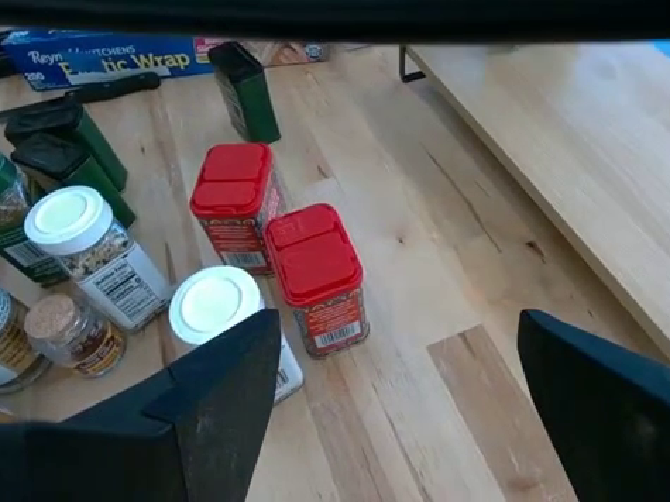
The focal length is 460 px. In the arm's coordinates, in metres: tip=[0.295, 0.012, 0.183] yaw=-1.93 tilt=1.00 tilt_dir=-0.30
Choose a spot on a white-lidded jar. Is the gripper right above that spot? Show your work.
White-lidded jar: pixel (216, 298)
Spot straight below the gripper: (405, 481)
Error right in the picture ≈ -0.087 m
Error up in the picture ≈ 0.064 m
Picture right, in the arm's axes = (cos(yaw), sin(yaw)) = (cos(-1.93), sin(-1.93)) = (-0.352, -0.936)
Picture up, in the arm's axes = (-sin(yaw), cos(yaw)) = (0.936, -0.352)
Move = error right × picture right + error up × picture up = -0.087 × (-0.352, -0.936) + 0.064 × (0.936, -0.352) = (0.091, 0.059) m
New position = tip + move = (0.295, 0.012) + (0.091, 0.059) = (0.386, 0.071) m
Length of the move = √(0.091² + 0.059²) = 0.108 m
Lined up (within 0.02 m)? 0.108 ≥ 0.02, so no
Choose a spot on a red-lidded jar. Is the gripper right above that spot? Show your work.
Red-lidded jar: pixel (316, 262)
Spot straight below the gripper: (405, 481)
Error right in the picture ≈ -0.044 m
Error up in the picture ≈ 0.100 m
Picture right, in the arm's axes = (cos(yaw), sin(yaw)) = (cos(-1.93), sin(-1.93)) = (-0.352, -0.936)
Picture up, in the arm's axes = (-sin(yaw), cos(yaw)) = (0.936, -0.352)
Move = error right × picture right + error up × picture up = -0.044 × (-0.352, -0.936) + 0.100 × (0.936, -0.352) = (0.109, 0.006) m
New position = tip + move = (0.295, 0.012) + (0.109, 0.006) = (0.404, 0.018) m
Length of the move = √(0.109² + 0.006²) = 0.109 m
Lined up (within 0.02 m)? 0.109 ≥ 0.02, so no
